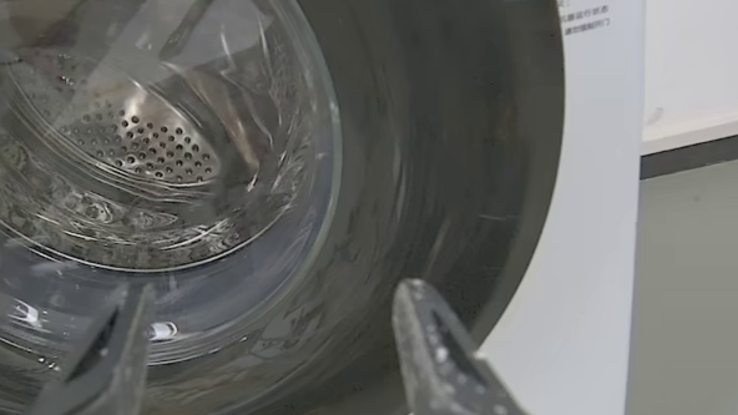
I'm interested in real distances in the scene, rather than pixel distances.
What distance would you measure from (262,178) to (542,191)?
171 millimetres

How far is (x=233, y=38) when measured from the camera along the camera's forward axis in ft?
1.127

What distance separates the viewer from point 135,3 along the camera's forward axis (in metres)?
0.337

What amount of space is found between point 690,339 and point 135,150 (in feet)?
2.099

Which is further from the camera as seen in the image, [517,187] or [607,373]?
[607,373]

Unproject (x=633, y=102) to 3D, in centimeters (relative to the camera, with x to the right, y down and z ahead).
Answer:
(12.7, -5.1, 33.3)

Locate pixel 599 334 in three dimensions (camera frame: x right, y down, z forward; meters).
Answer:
(0.142, 0.081, 0.413)

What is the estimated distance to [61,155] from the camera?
1.262ft

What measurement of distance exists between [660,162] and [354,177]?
78.8 centimetres

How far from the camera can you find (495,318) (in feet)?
1.103

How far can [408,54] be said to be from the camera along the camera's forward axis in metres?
0.286

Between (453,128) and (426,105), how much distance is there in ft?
0.053

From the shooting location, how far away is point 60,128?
37.7 cm

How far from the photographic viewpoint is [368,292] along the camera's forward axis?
0.348 meters

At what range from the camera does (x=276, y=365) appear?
1.207 ft

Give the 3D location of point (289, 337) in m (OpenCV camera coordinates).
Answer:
(-0.048, 0.078, 0.367)

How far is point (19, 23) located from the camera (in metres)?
0.336

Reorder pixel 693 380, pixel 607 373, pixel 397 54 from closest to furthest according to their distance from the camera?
pixel 397 54, pixel 607 373, pixel 693 380

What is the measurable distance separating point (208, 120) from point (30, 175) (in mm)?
130

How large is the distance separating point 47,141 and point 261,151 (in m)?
0.142

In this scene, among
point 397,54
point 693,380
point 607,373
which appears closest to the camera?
point 397,54

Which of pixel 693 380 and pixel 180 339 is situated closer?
pixel 180 339
